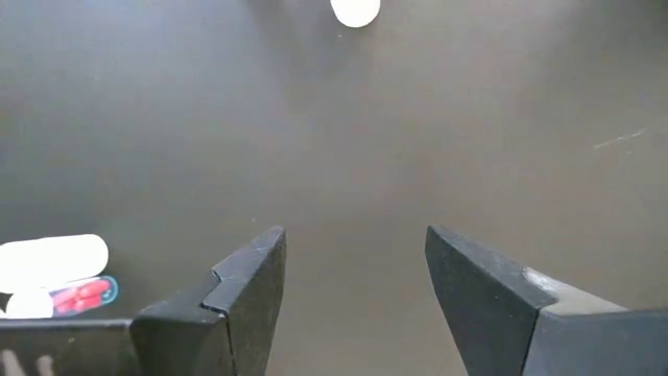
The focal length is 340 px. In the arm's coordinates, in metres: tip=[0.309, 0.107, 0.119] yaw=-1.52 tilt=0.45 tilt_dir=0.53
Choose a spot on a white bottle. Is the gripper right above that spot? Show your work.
White bottle: at (43, 262)
Spot straight below the gripper: (389, 223)
Gap right in the image ≈ -0.222 m
Gap up in the image ≈ -0.027 m
Image right, in the arm's axes = (cos(yaw), sin(yaw)) = (cos(-1.52), sin(-1.52)) = (0.051, -0.999)
Image up, in the arm's axes = (-sin(yaw), cos(yaw)) = (0.999, 0.051)
Move = gap right * image right + gap up * image up = -0.222 * (0.051, -0.999) + (-0.027) * (0.999, 0.051) = (-0.038, 0.220) m
Goal = tip + move = (0.309, 0.107) + (-0.038, 0.220) = (0.271, 0.327) m
Length of the move = sqrt((-0.038)^2 + 0.220^2) = 0.223 m
Lined up (within 0.02 m)? 0.223 >= 0.02, so no
